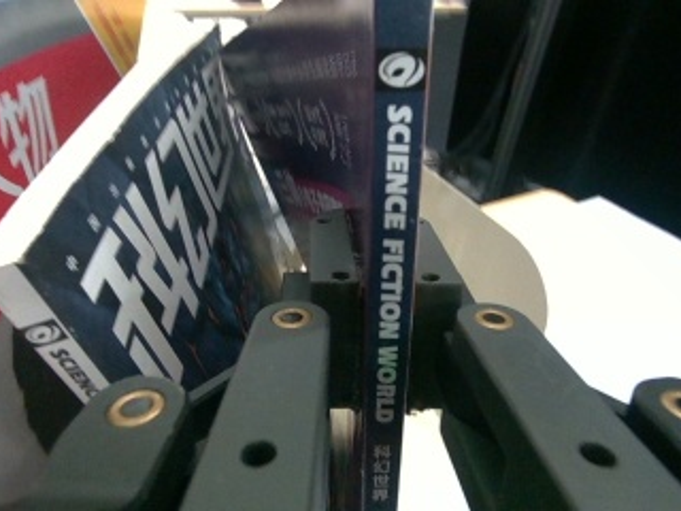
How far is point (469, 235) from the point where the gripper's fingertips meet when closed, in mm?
172

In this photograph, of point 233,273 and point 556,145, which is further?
point 556,145

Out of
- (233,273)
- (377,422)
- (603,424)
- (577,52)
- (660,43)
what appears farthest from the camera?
(577,52)

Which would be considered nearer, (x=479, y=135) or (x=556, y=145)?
(x=556, y=145)

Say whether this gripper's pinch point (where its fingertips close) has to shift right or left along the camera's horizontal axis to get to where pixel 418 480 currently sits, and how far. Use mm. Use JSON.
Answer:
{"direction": "right", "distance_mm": 43}

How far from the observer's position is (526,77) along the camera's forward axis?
4.968ft

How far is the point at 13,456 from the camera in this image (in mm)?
109

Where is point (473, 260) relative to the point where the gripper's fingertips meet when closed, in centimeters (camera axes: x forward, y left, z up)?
(15.8, -7.0, 0.4)

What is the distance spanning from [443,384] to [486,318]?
0.01m

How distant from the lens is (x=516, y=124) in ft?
5.26

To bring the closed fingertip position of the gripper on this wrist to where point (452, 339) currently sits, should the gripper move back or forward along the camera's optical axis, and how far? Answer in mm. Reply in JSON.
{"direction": "back", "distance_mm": 36}

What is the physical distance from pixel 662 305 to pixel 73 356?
546 mm

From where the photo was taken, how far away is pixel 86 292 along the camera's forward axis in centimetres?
8.3

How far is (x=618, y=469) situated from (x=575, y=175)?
5.678ft

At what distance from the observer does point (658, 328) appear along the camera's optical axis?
1.459 ft

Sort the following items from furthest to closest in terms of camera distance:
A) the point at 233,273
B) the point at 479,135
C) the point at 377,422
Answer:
the point at 479,135 → the point at 233,273 → the point at 377,422

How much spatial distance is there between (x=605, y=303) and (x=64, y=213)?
0.51 meters

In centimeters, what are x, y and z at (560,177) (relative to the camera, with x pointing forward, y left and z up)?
(164.4, -78.3, 27.7)

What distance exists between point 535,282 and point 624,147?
1.41 m

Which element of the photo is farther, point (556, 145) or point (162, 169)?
point (556, 145)

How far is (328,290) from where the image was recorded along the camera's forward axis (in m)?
0.08

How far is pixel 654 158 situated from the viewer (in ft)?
4.25

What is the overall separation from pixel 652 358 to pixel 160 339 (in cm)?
44.6

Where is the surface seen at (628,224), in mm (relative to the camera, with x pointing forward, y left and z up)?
(606, -378, 41)

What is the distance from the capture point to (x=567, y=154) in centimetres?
158.6

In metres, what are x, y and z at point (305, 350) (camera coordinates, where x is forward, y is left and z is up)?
(0.068, 0.005, -0.014)

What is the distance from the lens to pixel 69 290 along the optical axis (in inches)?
3.07
